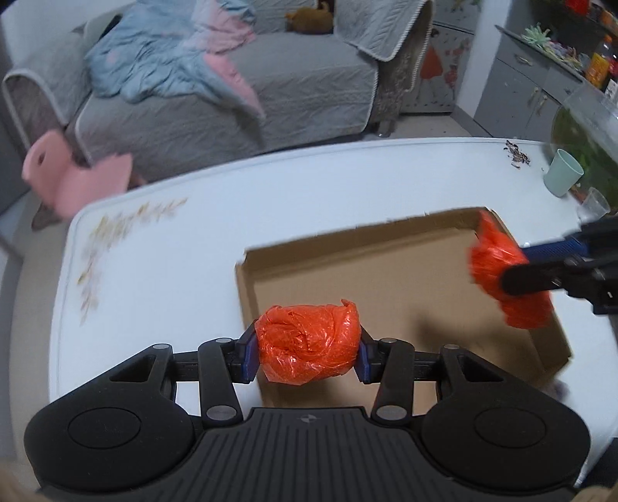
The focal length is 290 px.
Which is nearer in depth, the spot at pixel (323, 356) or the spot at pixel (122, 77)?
the spot at pixel (323, 356)
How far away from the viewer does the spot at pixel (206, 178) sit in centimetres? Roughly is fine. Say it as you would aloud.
forty centimetres
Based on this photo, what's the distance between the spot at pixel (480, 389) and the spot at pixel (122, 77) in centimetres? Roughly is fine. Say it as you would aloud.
one hundred twenty-five centimetres
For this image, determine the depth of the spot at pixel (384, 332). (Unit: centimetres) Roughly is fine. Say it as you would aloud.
twenty-eight centimetres
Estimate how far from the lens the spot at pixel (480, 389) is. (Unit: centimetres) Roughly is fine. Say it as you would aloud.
six centimetres
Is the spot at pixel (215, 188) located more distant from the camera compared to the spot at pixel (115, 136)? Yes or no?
no
